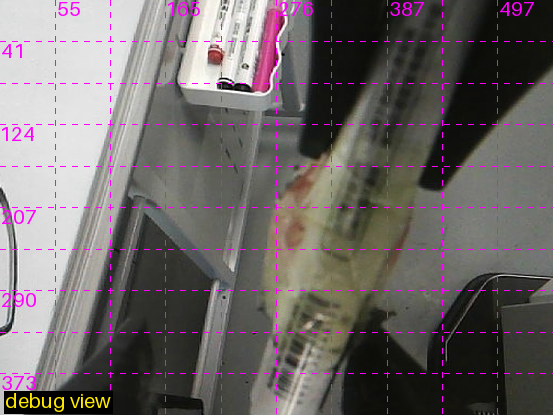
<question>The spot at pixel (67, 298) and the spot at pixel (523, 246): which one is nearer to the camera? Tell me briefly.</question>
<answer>the spot at pixel (67, 298)</answer>
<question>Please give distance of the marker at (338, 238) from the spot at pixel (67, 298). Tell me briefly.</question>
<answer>Estimated: 208 millimeters.</answer>
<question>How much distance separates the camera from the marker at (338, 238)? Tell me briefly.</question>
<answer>90 millimeters.</answer>
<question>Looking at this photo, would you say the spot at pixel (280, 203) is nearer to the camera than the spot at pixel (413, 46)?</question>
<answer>no</answer>
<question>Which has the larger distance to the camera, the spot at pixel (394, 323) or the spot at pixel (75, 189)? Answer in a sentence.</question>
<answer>The spot at pixel (394, 323) is farther.</answer>
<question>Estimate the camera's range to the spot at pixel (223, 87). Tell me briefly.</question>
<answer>Somewhere near 476 millimeters.</answer>
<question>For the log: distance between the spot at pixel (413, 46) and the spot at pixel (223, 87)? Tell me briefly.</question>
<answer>Somewhere around 415 millimeters.</answer>
